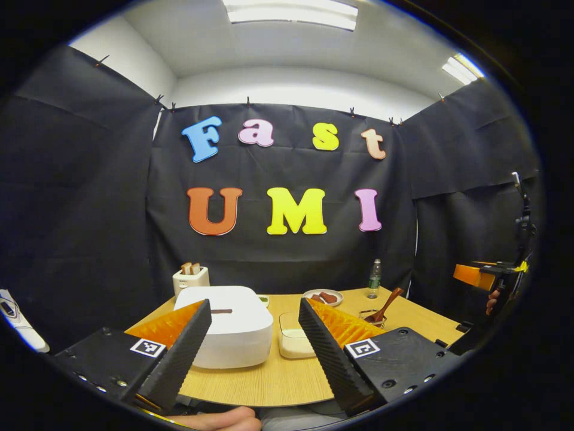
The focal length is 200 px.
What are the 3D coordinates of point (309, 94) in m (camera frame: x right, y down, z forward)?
(0.205, -1.027, 1.156)

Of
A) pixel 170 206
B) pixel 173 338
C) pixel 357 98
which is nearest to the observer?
pixel 173 338

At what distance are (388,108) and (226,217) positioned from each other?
5.180 feet

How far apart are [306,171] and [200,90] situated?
1.132 meters

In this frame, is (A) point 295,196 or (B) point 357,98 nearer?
(A) point 295,196

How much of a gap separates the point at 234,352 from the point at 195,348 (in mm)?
275

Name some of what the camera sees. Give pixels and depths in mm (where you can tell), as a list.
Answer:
- wooden table (263, 384)
- spoon (385, 304)
- white rice cooker (230, 327)
- toaster (189, 279): 615 mm

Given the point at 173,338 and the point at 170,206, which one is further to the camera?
the point at 170,206

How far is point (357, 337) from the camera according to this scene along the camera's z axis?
80mm

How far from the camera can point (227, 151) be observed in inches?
38.98

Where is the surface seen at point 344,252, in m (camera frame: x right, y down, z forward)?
(0.326, 0.232, 1.024)

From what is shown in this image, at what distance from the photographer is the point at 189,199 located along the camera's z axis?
0.931 metres

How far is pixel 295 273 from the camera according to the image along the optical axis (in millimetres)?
983

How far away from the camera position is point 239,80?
45.43 inches

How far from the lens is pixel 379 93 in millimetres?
1218

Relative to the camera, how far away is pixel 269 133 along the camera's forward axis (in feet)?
3.394

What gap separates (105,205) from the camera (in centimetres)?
55.8

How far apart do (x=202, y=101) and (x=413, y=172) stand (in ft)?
5.087
